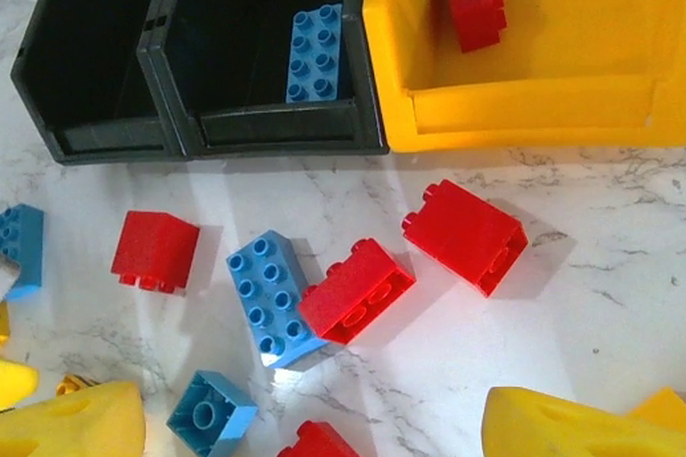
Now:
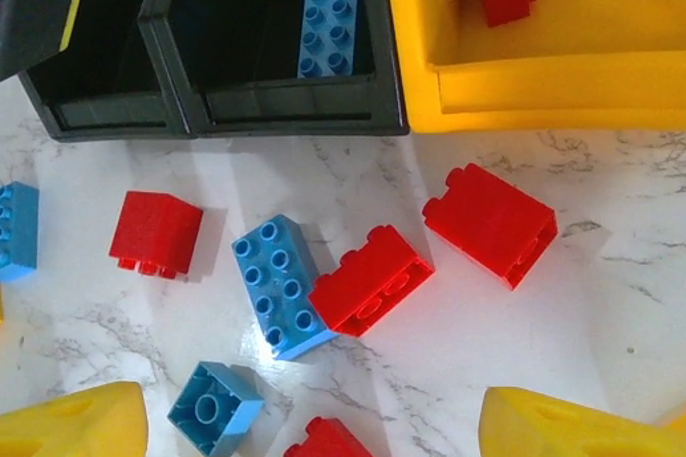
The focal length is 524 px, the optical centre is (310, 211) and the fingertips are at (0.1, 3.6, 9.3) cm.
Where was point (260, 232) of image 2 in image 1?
[253, 247]
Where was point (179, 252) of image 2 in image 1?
[177, 267]
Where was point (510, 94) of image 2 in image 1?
[479, 116]
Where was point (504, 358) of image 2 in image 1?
[481, 360]
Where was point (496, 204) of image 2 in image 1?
[468, 217]
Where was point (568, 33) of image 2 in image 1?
[534, 58]
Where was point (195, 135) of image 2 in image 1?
[191, 157]
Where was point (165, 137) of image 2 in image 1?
[163, 159]
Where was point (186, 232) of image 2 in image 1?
[183, 249]
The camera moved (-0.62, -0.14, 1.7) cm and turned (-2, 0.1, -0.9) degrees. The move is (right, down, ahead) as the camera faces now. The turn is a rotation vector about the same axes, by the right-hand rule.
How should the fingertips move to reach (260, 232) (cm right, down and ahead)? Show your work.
Match in image 1: (253, 247)
Lens distortion: small
Corrected for the turn = (253, 247) rotated by (2, -0.1, 0.9) degrees = (252, 228)
Parallax in x = 252 − 260 = -8 px, too small to triangulate
Depth ≈ 25.4 cm
Right of the camera = (x − centre x) × depth / focal length = (260 − 310) × 25.4 / 524 = -2.4 cm
Down from the camera = (y − centre y) × depth / focal length = (232 − 211) × 25.4 / 524 = 1.0 cm
From the fingertips = (right, down, depth) − fingertips = (-2.4, 1.0, 25.4) − (0.1, 3.6, 9.3) = (-2.5, -2.6, 16.1) cm
Is that point where the fingertips would close? no
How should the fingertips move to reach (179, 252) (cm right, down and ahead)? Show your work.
Match in image 1: (177, 267)
Lens distortion: small
Corrected for the turn = (177, 267) rotated by (2, -0.1, 0.9) degrees = (176, 246)
Parallax in y = 246 − 252 = -6 px, too small to triangulate
Depth ≈ 29.0 cm
Right of the camera = (x − centre x) × depth / focal length = (179 − 310) × 29.0 / 524 = -7.2 cm
Down from the camera = (y − centre y) × depth / focal length = (252 − 211) × 29.0 / 524 = 2.3 cm
From the fingertips = (right, down, depth) − fingertips = (-7.2, 2.3, 29.0) − (0.1, 3.6, 9.3) = (-7.3, -1.3, 19.7) cm
Is that point where the fingertips would close? no
